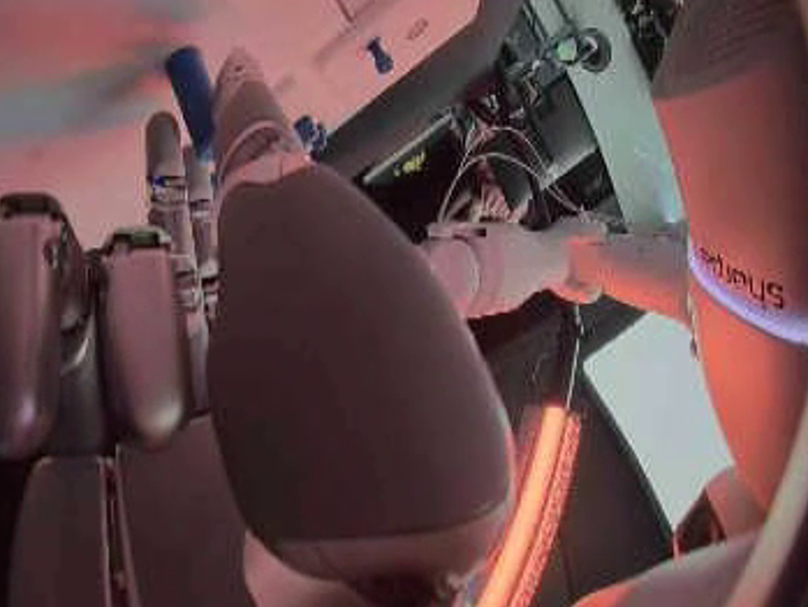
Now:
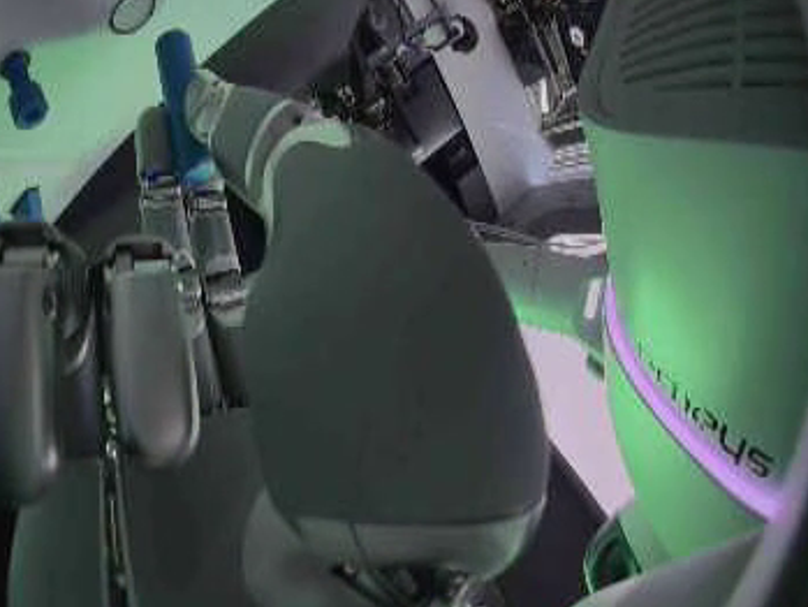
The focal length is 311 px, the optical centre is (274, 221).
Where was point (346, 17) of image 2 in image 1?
[499, 30]
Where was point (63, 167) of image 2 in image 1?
[332, 115]
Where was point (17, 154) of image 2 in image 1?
[331, 93]
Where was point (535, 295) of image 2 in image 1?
[650, 279]
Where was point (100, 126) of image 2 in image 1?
[362, 91]
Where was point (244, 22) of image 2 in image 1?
[445, 38]
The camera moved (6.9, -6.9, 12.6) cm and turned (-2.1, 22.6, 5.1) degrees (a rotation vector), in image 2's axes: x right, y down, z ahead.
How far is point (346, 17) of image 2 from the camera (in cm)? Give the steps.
In image 1: (499, 30)
Lens distortion: too large to triangulate
Depth by eye ≈ 35.1 cm
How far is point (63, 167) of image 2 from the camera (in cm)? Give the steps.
In image 1: (332, 115)
Lens distortion: too large to triangulate
Depth by eye ≈ 17.8 cm
